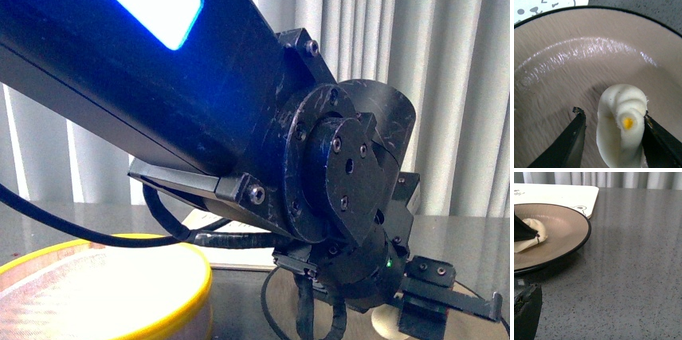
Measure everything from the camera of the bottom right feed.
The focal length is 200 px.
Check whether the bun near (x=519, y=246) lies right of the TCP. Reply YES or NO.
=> NO
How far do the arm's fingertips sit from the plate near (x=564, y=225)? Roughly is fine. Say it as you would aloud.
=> twenty-seven centimetres
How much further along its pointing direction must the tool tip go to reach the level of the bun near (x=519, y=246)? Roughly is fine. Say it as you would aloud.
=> eighteen centimetres
